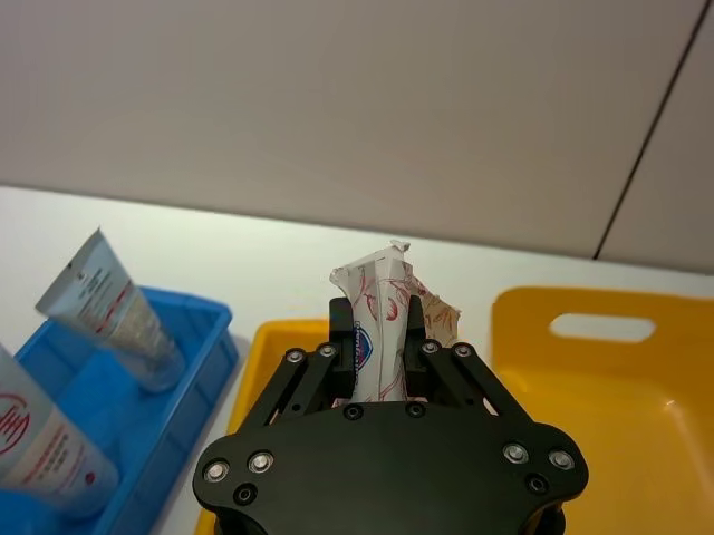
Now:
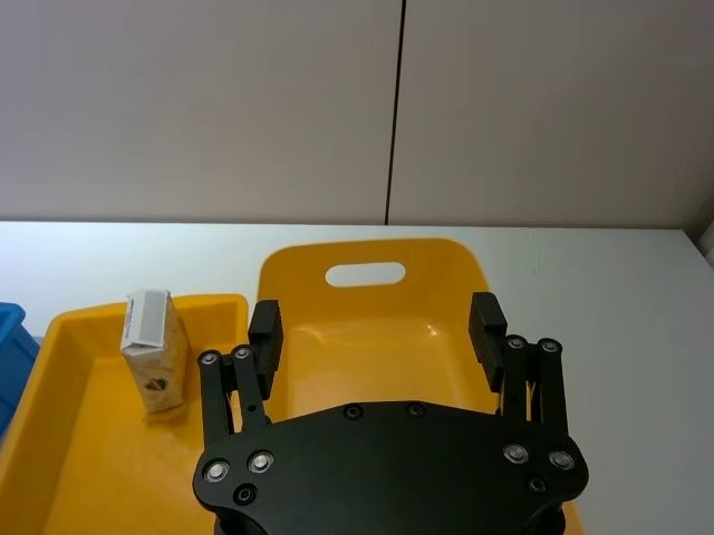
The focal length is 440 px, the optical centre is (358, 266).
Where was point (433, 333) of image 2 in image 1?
[667, 408]
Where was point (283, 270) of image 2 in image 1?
[507, 310]
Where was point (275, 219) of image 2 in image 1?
[467, 238]
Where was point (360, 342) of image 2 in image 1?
[574, 403]
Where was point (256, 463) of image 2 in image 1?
on the gripper
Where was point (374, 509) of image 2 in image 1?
on the gripper
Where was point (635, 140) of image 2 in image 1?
out of view
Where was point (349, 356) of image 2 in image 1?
[561, 417]
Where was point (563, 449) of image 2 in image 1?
on the gripper
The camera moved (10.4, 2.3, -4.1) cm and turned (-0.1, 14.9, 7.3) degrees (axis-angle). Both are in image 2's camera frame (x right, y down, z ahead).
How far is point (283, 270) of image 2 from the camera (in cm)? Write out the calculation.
Same point in image 1: (507, 310)
Lens distortion: small
With the camera's turn undone = (507, 310) rotated by (0.1, -14.9, -7.3) degrees = (392, 296)
Shift in x = 392 - 283 = 109 px
Pixels from centre = 392 - 358 = 34 px
Depth = (focal length * move right - pixels from centre * move ahead) / shift = (440 * 10.4 - 34 * (-4.1)) / 109 = (4576 - (-139.4)) / 109 = 4715.4 / 109 = 43.3 cm
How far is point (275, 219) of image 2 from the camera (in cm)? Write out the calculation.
Same point in image 1: (467, 238)
Lens distortion: small
With the camera's turn undone = (467, 238) rotated by (0.1, -14.9, -7.3) degrees = (346, 232)
Shift in x = 346 - 275 = 71 px
Pixels from centre = 346 - 358 = -12 px
Depth = (focal length * move right - pixels from centre * move ahead) / shift = (440 * 10.4 - (-12) * (-4.1)) / 71 = (4576 - 49.2) / 71 = 4526.8 / 71 = 63.8 cm
